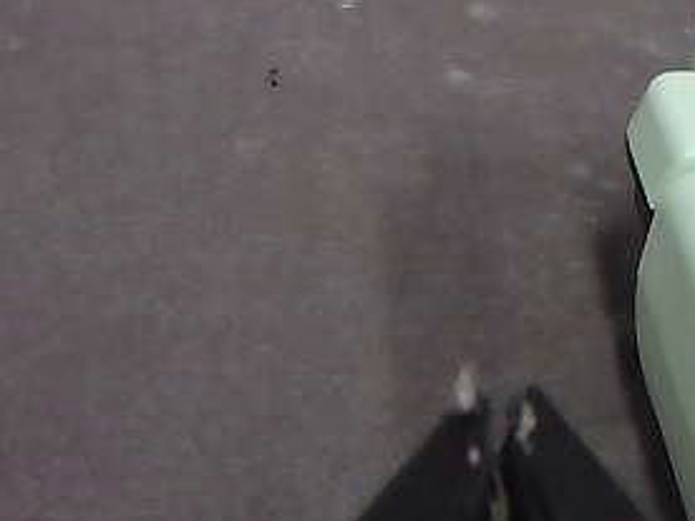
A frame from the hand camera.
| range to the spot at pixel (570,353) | 32.9 centimetres |
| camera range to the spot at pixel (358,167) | 40.7 centimetres |
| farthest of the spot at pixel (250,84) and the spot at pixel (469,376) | the spot at pixel (250,84) |
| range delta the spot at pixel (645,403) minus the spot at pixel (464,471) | 21.3 centimetres |
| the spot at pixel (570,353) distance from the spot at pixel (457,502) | 24.1 centimetres |
